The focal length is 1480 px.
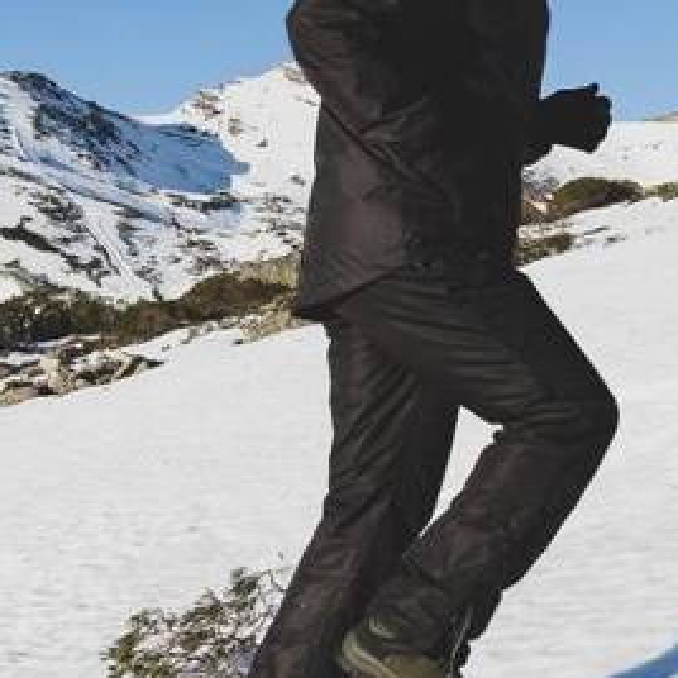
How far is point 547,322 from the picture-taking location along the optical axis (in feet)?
11.8

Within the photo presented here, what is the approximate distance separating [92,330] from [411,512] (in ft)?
103

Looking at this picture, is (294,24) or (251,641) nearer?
(294,24)

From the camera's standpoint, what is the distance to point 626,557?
796 centimetres

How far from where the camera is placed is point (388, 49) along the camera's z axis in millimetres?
3309

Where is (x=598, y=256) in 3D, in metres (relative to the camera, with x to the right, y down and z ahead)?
(4.43, -1.39, 25.12)

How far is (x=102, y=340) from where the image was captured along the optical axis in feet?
105

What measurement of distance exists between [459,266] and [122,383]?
20865mm

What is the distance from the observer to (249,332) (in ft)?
85.6

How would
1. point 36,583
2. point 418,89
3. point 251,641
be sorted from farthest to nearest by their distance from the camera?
1. point 36,583
2. point 251,641
3. point 418,89

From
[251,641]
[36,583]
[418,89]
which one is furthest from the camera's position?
[36,583]

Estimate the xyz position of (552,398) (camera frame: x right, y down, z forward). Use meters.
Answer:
(0.51, 0.14, 3.55)

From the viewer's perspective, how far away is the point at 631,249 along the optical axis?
2486 cm

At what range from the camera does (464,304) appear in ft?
11.4

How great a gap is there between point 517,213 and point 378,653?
1108mm

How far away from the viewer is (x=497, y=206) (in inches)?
139

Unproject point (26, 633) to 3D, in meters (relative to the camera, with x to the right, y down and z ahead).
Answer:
(-1.99, 1.87, 9.98)

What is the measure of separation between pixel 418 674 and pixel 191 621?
3.83m

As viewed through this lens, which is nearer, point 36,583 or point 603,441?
point 603,441

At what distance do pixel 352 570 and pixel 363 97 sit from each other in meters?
1.19

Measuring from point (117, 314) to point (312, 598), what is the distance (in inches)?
1241

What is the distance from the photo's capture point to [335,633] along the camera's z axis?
373 centimetres

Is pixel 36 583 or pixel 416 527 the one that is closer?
pixel 416 527
